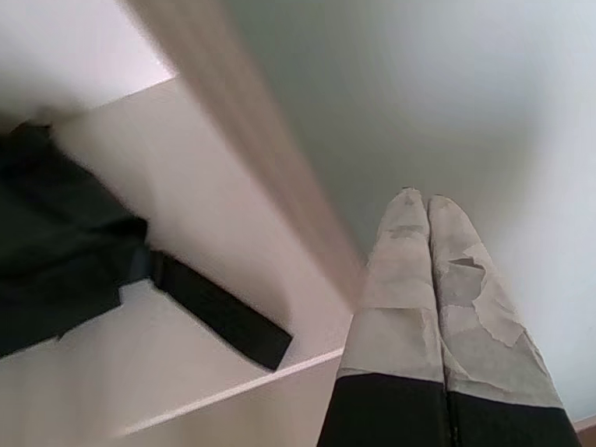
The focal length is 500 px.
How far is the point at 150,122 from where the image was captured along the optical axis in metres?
0.816

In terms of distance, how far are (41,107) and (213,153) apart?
12.02 inches

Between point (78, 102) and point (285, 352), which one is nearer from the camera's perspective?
point (285, 352)

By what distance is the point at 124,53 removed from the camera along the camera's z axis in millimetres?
786

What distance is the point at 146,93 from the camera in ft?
2.795

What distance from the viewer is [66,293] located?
53.9 cm

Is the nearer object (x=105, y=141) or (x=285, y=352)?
(x=285, y=352)

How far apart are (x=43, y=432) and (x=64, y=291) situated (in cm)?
17.1

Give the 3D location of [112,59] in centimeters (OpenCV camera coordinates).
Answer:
(-27.0, -24.3, 78.9)

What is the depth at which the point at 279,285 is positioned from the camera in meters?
0.576

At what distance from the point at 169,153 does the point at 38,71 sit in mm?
225

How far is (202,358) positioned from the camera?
56.6cm

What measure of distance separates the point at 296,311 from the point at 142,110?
1.522 feet

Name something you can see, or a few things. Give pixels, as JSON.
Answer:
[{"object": "sliding wardrobe door", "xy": [577, 148]}]

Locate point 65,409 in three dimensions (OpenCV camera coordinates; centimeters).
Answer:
(-25.4, 20.6, 58.7)

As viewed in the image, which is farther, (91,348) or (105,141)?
(105,141)

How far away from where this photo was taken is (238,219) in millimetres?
649

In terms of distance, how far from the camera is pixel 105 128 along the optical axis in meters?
0.839
